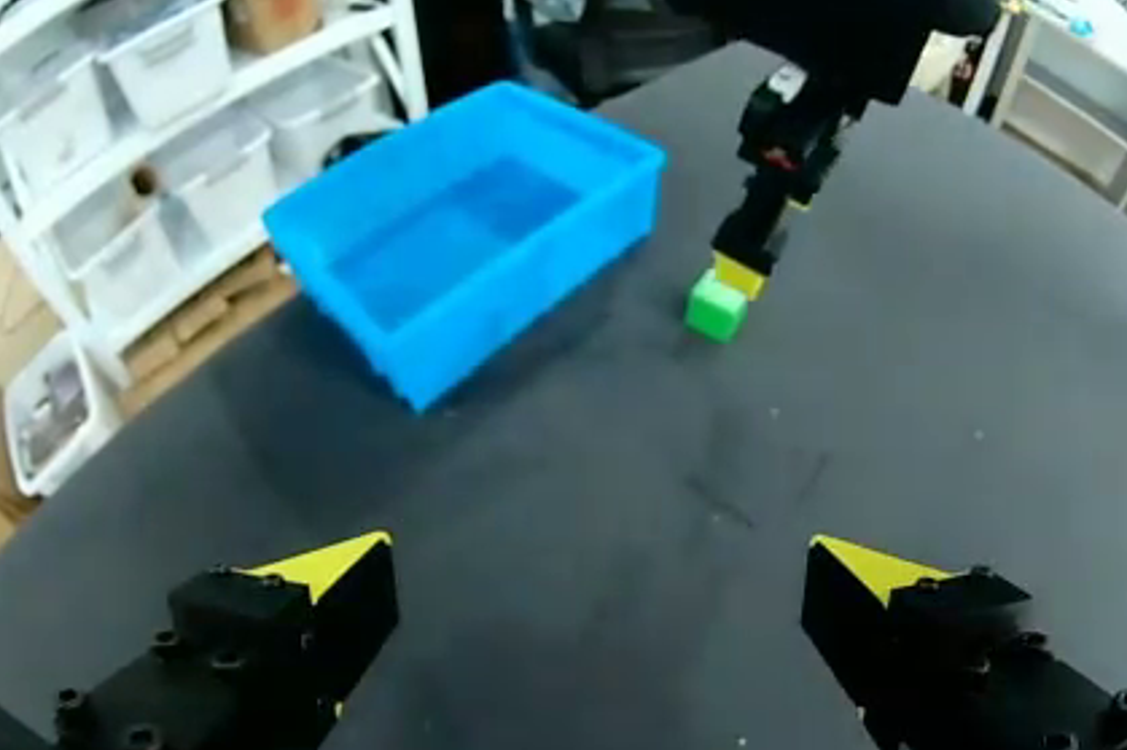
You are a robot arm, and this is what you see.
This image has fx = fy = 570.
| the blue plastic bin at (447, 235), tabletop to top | 71 millimetres. |
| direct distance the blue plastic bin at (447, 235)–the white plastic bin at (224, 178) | 1113 millimetres. |
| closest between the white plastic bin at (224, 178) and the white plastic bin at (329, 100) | The white plastic bin at (224, 178). |
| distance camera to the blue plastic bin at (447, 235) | 411 millimetres. |
